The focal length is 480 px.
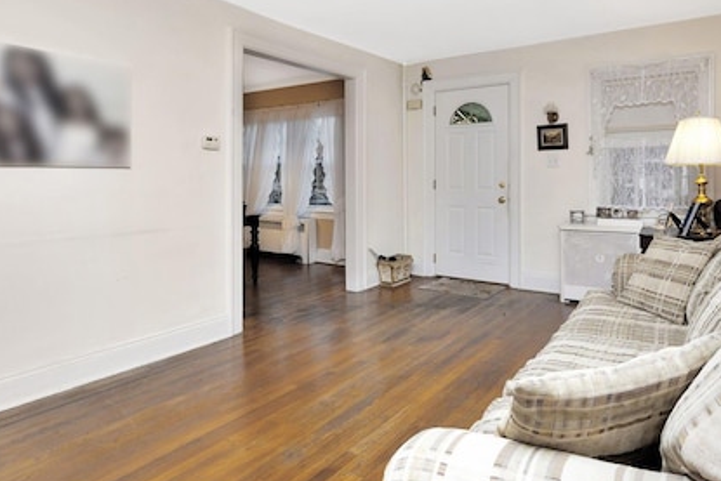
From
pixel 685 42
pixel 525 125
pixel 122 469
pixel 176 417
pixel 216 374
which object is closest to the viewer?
pixel 122 469

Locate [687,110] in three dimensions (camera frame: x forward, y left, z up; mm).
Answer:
(3573, -2658, 1057)

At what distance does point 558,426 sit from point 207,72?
10.5ft

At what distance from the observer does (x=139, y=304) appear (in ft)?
10.3

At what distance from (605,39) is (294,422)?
388 cm

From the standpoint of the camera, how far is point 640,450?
2.97 feet

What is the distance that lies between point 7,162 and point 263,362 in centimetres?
166

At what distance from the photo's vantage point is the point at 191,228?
3.36 m

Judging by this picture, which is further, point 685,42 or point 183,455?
point 685,42

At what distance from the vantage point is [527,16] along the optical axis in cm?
357

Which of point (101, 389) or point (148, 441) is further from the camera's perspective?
point (101, 389)

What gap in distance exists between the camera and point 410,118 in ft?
17.1

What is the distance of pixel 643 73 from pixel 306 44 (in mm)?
2853

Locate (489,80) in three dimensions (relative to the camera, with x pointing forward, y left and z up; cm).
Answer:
(461, -129, 160)

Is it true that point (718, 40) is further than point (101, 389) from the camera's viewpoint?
Yes

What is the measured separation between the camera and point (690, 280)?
2072 mm

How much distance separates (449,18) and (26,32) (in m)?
2.68

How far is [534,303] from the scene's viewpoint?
13.5 feet

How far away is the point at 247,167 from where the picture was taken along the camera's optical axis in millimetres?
7389

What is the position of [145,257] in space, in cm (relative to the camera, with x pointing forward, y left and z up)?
(313, 127, -9)

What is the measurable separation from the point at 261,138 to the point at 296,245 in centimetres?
172

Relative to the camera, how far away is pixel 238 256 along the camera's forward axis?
3.61 metres

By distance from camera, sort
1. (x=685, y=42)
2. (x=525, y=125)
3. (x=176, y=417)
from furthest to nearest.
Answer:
(x=525, y=125), (x=685, y=42), (x=176, y=417)
